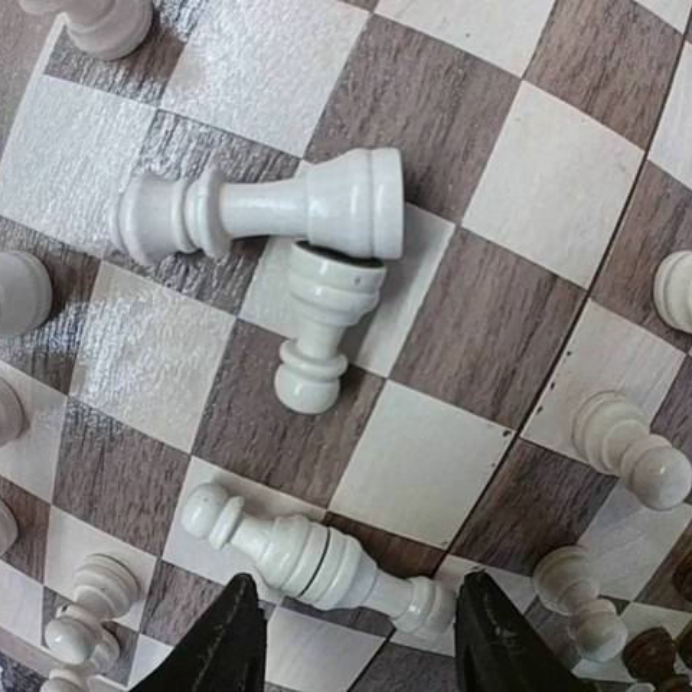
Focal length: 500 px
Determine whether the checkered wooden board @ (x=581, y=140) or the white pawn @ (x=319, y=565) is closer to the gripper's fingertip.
The white pawn.
